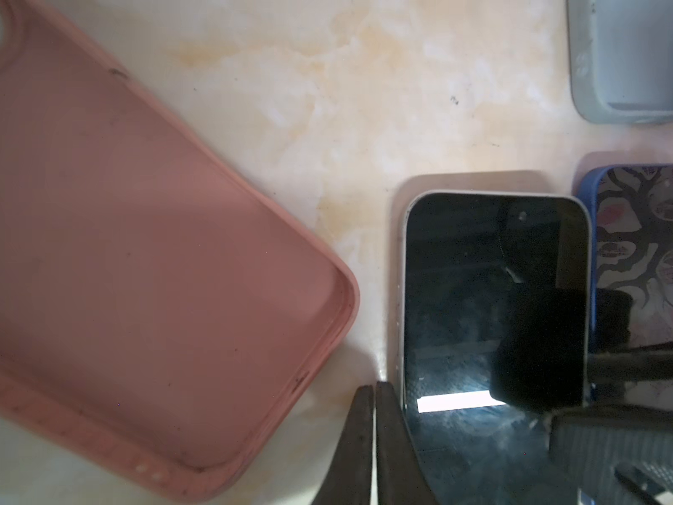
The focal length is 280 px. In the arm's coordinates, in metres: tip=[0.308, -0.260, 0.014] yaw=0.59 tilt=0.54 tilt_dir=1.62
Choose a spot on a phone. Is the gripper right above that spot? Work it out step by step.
Phone: at (496, 251)
Where the gripper would land: (368, 395)
Offset right in the picture ≈ 0.048 m
Offset up in the picture ≈ 0.046 m
Picture right, in the arm's axes = (cos(yaw), sin(yaw)) = (cos(0.59), sin(0.59)) = (0.831, 0.556)
Picture up, in the arm's axes = (-sin(yaw), cos(yaw)) = (-0.556, 0.831)
Move = offset right · picture right + offset up · picture up = 0.048 · (0.831, 0.556) + 0.046 · (-0.556, 0.831) = (0.014, 0.065) m
Goal = tip + move = (0.308, -0.260) + (0.014, 0.065) = (0.322, -0.195) m
Distance to move = √(0.014² + 0.065²) = 0.066 m
Lined up (within 0.02 m)? 0.066 ≥ 0.02, so no
